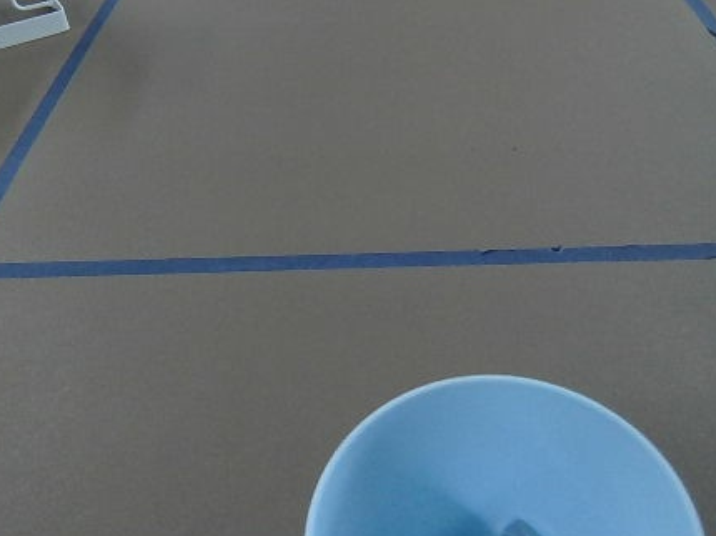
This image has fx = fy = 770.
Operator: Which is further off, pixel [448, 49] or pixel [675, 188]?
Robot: pixel [448, 49]
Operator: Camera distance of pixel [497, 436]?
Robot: 18.9 cm
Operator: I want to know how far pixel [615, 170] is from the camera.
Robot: 37.7 cm
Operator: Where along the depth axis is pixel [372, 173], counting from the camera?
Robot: 38.5 cm
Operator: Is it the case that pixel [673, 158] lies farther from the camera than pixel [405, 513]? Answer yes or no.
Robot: yes
